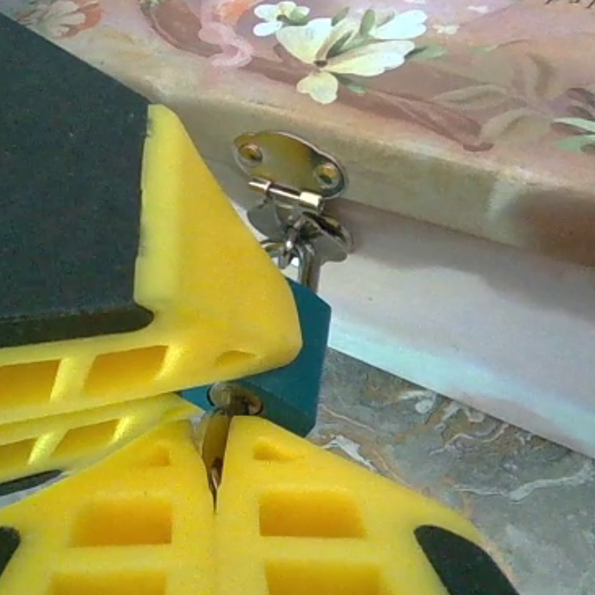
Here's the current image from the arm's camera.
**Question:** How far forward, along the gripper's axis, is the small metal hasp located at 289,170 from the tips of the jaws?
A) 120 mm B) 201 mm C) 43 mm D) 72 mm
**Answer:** C)

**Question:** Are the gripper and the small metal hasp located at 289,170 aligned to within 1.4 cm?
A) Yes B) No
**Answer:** B)

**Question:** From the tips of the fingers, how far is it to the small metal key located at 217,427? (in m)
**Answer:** 0.007 m

